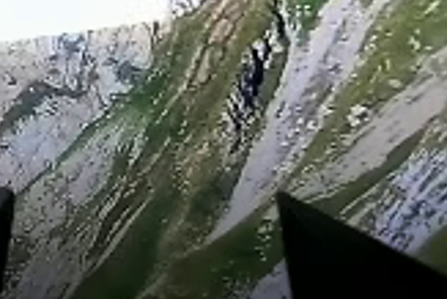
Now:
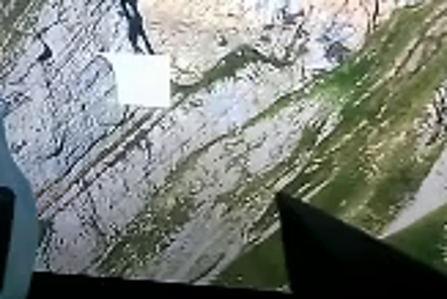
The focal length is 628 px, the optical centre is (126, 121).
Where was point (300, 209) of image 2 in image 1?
on the gripper
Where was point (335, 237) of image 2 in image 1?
on the gripper
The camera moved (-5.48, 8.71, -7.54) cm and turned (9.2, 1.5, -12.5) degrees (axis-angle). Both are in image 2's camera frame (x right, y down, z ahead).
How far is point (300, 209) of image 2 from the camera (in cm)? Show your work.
In image 1: it moves with the camera, so can't triangulate
Depth by eye ≈ 15.1 cm
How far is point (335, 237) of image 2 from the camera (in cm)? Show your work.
In image 1: it moves with the camera, so can't triangulate
Depth by eye ≈ 13.3 cm
